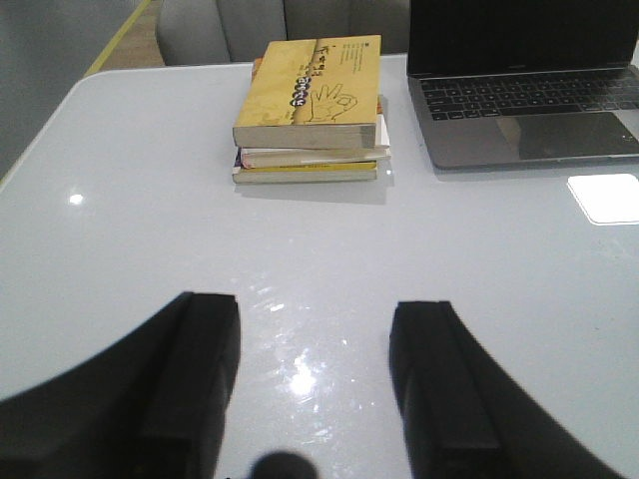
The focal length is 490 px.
| depth reading for the point at <121, 226> | 49 cm |
| Euclidean distance the point at <121, 226> to the point at <38, 198> | 11 cm |
| the point at <395, 411> range from camera | 33 cm |
| dist the point at <10, 252> to the point at <477, 445> | 50 cm |
| lens-to-point at <477, 445> distance | 7 cm |
